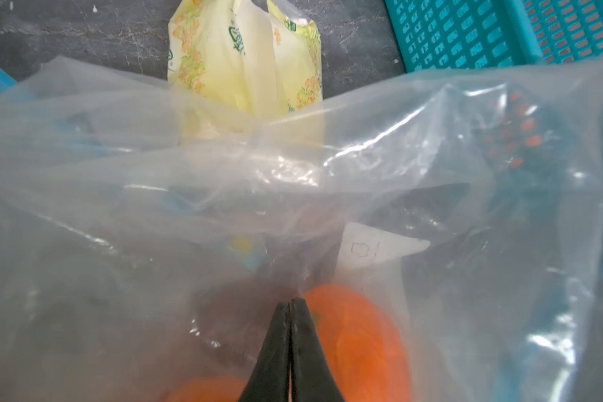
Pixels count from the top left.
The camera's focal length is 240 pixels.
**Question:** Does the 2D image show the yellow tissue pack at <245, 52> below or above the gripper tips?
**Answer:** above

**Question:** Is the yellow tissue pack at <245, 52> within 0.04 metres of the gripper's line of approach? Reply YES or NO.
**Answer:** NO

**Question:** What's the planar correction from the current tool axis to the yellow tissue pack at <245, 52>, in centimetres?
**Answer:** 3 to the left, 9 up

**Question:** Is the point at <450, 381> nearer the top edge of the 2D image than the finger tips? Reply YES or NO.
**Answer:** NO

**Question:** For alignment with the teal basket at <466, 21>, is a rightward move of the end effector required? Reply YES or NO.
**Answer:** YES

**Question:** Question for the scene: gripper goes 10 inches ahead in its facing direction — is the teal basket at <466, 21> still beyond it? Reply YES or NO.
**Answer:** NO

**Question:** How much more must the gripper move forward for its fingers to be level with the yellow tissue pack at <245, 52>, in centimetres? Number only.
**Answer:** 10

